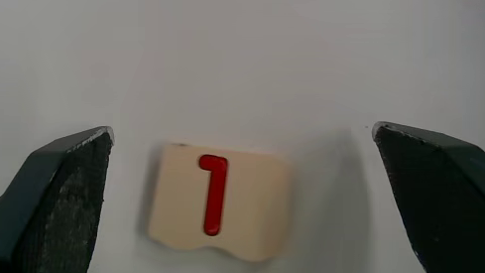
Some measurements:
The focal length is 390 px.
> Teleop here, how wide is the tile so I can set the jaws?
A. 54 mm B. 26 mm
B. 26 mm
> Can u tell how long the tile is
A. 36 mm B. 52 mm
A. 36 mm
